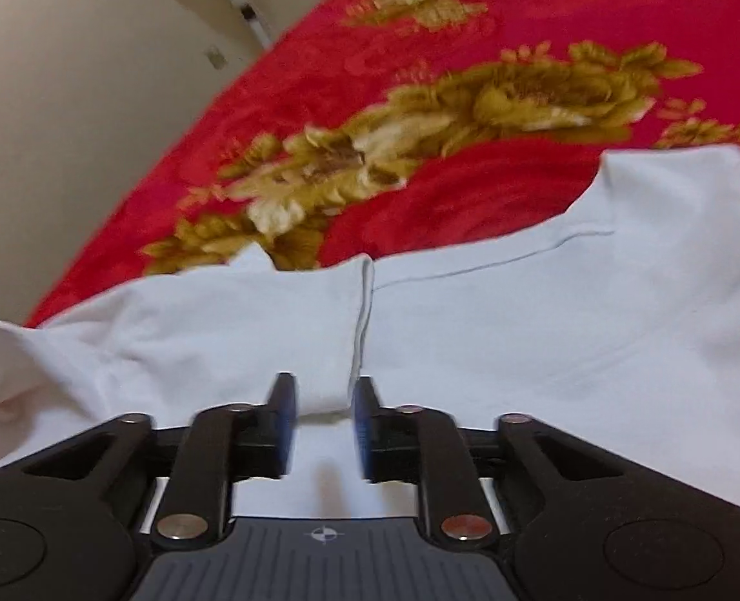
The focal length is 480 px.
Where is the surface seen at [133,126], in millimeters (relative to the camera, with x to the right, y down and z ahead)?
(-812, -599, 1452)

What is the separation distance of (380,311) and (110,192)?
1453mm

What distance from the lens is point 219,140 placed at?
58.2 centimetres

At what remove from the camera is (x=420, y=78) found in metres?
0.481

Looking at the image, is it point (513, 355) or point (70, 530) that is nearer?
point (70, 530)

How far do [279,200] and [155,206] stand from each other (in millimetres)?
202

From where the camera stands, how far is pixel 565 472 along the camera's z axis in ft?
0.255

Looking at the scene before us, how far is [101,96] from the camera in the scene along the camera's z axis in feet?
4.359

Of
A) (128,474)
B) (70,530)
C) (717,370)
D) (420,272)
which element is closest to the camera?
(70,530)

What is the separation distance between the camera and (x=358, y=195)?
14.39 inches

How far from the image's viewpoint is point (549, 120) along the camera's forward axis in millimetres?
340

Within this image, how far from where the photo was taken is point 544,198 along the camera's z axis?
0.284m

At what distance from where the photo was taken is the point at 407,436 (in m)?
0.096

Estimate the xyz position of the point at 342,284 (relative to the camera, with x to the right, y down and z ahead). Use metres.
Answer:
(-0.016, -0.009, 0.278)

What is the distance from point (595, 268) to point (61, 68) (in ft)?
5.283

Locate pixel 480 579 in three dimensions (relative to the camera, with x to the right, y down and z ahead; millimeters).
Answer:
(14, 33, 50)

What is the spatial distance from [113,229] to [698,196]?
583mm

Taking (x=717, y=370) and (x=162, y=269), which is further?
(x=162, y=269)

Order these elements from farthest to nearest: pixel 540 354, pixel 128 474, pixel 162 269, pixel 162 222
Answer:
pixel 162 222 → pixel 162 269 → pixel 540 354 → pixel 128 474

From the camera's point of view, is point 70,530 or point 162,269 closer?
point 70,530

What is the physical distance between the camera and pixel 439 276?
0.880ft

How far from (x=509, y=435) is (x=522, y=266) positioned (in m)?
0.176

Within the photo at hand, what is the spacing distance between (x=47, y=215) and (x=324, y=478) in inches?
55.17
